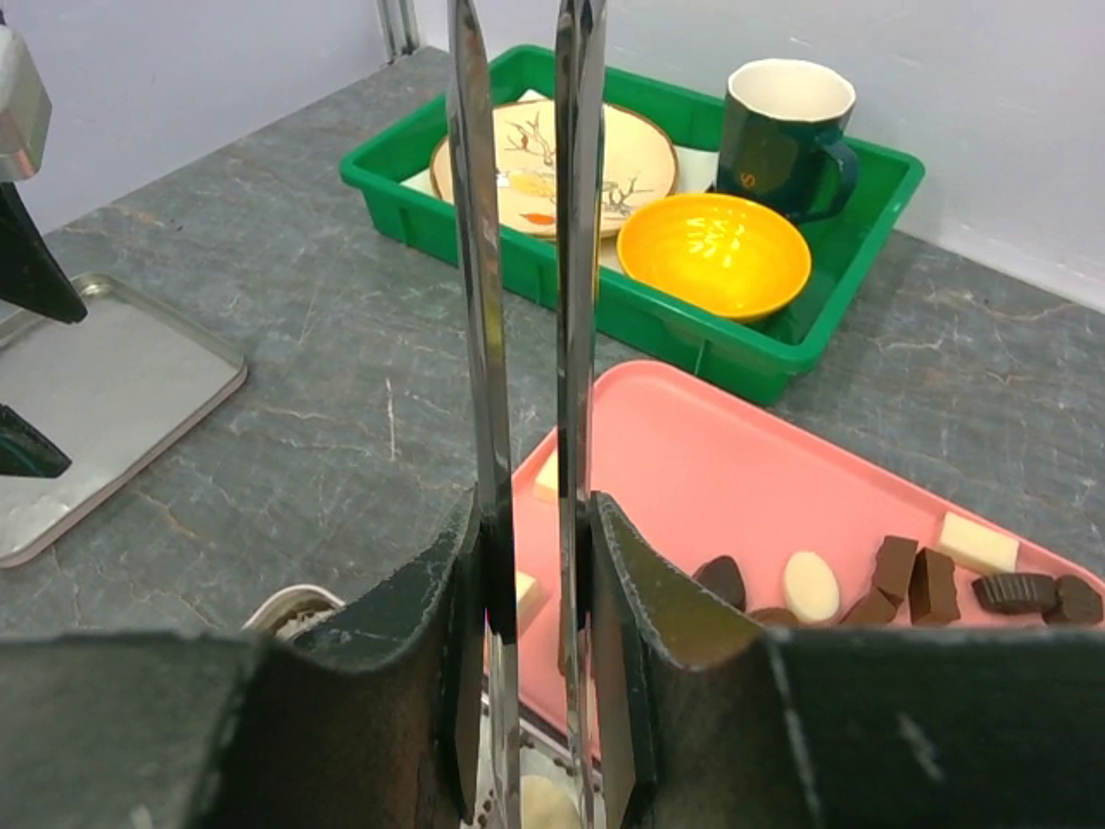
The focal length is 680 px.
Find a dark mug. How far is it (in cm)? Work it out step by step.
Pixel: (788, 107)
Endpoints: (782, 213), (801, 60)
Size in pixels = √((801 - 782)² + (213 - 60)²) = 154 px
Actual size ≈ 10.6 cm
Distance from the camera = focal length × actual size / size in pixels = 680 × 10.6 / 154 = 46.8 cm
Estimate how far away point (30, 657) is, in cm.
3.3
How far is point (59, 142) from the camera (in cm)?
59.1
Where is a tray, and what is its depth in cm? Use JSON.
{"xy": [746, 361], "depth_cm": 40.1}
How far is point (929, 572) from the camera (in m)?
0.335
